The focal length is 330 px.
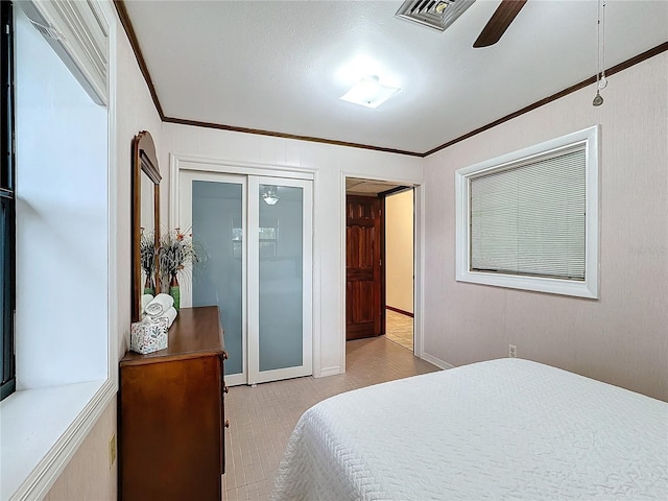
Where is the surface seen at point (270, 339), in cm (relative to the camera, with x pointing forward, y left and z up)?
(331, 63, -89)

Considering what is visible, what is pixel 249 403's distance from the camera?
9.35 feet

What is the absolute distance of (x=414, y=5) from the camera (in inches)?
59.4

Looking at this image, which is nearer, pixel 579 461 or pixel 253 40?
pixel 579 461

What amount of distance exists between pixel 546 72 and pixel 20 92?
270cm

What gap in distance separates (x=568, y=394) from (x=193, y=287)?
281cm

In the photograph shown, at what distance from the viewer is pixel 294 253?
339 cm

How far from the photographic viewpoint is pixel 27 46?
1.10 m

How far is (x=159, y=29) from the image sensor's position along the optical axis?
172cm

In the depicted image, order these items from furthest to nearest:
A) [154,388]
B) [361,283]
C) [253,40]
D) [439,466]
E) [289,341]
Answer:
[361,283] > [289,341] > [253,40] > [154,388] > [439,466]

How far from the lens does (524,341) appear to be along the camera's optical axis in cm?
274

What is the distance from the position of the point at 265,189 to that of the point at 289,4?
73.0 inches

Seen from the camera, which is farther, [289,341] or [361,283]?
[361,283]

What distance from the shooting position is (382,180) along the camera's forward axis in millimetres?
3727

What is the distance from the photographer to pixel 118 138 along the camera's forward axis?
1445 millimetres

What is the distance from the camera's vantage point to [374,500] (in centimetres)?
89

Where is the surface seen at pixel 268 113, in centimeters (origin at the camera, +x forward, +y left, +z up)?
(276, 54, 114)

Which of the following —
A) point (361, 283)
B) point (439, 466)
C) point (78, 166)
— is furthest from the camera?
point (361, 283)

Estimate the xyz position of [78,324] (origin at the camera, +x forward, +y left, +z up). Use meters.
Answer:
(1.23, 0.94, -0.27)

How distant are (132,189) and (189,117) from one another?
145 cm

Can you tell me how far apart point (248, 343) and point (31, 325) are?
2.18m

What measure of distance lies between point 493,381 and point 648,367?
1128 millimetres

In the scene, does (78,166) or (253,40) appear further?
(253,40)
